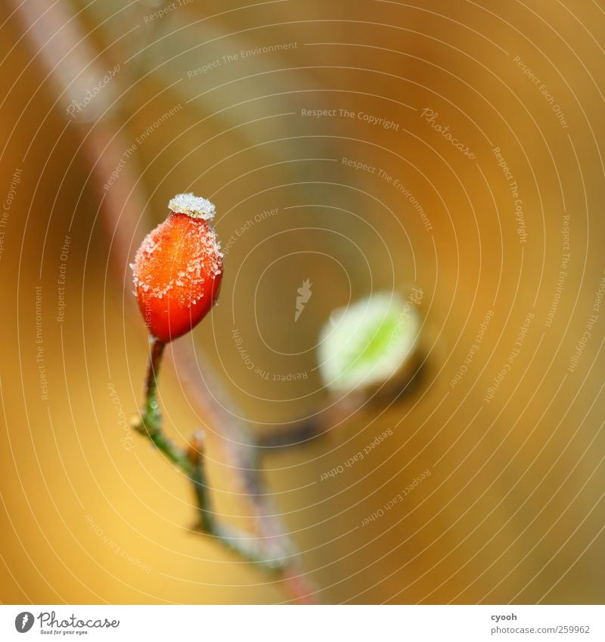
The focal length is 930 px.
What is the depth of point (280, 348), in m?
0.154
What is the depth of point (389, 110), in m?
0.162
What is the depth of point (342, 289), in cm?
15.7
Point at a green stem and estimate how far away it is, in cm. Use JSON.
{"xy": [195, 472], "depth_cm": 12.1}
